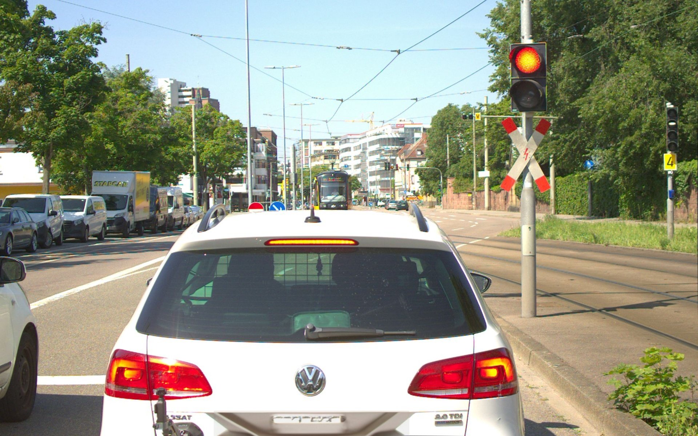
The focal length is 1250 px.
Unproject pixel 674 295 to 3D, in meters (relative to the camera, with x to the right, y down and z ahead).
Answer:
(4.44, 1.10, 16.86)

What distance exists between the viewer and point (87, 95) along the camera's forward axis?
5626 centimetres

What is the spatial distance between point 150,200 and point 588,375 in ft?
172

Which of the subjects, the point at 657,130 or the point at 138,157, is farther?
the point at 138,157

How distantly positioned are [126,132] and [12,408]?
5743 cm

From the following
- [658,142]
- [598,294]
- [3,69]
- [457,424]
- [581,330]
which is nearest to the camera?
[457,424]

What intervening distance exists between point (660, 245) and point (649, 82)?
2384 centimetres

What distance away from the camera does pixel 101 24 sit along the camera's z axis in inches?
2218

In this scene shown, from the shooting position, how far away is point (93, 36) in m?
55.8

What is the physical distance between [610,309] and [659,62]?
1527 inches

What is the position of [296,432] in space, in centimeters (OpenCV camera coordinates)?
(-18, 78, 446)

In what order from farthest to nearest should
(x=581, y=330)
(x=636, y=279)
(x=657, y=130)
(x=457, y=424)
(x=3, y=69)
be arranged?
(x=657, y=130) > (x=3, y=69) > (x=636, y=279) > (x=581, y=330) > (x=457, y=424)

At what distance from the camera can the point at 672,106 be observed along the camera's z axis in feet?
170

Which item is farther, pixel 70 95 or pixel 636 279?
pixel 70 95

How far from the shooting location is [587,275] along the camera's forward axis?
848 inches

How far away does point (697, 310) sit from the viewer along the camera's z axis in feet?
47.7

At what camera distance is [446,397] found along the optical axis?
4488 mm

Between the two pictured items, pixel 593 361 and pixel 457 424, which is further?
pixel 593 361

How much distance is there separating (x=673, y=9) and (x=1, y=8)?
30.4 meters

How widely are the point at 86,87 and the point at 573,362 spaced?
47.9 m

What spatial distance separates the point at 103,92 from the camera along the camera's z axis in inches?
2202

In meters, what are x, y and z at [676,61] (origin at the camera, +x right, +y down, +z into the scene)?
(13.34, -6.11, 50.47)

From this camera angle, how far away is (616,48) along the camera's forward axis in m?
56.5
